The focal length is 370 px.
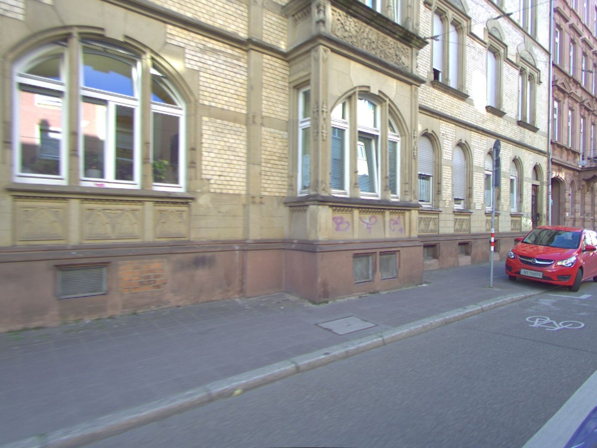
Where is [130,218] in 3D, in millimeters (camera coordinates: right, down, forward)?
(-2579, -83, 5786)

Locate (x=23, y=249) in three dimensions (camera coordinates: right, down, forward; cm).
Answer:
(-355, 31, 493)

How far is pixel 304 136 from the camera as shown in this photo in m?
7.44

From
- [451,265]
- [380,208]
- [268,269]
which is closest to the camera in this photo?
[268,269]

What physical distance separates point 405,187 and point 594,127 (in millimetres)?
20722

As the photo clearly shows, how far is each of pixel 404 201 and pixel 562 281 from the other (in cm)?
422

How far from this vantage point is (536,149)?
52.1 feet

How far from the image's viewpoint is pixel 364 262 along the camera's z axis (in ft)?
24.5

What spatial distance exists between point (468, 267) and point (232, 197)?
26.2 ft

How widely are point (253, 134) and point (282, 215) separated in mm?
1611

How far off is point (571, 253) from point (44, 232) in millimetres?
10411

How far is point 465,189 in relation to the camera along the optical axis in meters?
12.5

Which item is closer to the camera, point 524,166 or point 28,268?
point 28,268

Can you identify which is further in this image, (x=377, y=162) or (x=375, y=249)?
(x=377, y=162)

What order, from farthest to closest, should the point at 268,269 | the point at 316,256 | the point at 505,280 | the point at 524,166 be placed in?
the point at 524,166
the point at 505,280
the point at 268,269
the point at 316,256

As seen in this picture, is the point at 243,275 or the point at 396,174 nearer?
the point at 243,275

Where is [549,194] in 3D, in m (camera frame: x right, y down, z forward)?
(11.85, -1.34, 17.01)

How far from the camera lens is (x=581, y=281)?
8.44 m

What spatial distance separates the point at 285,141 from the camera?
24.2 feet

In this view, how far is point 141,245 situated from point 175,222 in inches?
25.8

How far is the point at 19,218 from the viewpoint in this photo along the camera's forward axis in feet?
16.2

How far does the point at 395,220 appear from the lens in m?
8.16

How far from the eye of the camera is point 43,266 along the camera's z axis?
4.99 m
